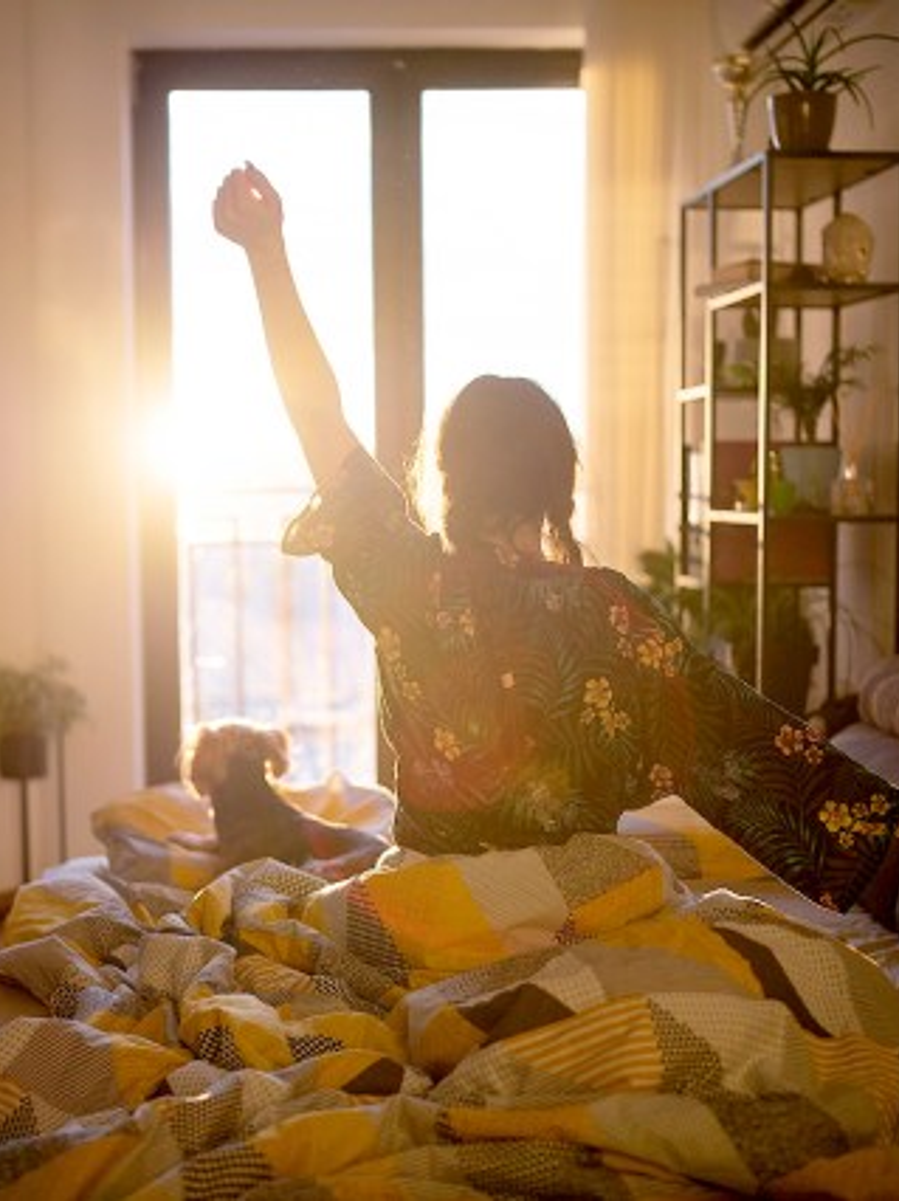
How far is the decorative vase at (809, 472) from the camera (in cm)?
339.5
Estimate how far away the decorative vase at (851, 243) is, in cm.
324.8
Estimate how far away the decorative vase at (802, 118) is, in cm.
330.5
